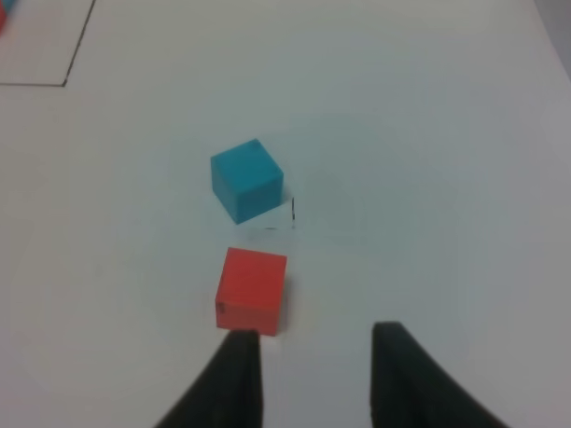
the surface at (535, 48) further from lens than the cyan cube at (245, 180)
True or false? True.
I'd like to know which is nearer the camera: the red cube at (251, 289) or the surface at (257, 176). the red cube at (251, 289)
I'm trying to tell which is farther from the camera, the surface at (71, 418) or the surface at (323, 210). the surface at (323, 210)
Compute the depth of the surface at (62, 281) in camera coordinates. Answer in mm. 404 mm.
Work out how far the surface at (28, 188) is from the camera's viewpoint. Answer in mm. Maybe 452 mm.
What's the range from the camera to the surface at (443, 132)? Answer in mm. Depth: 525 mm.
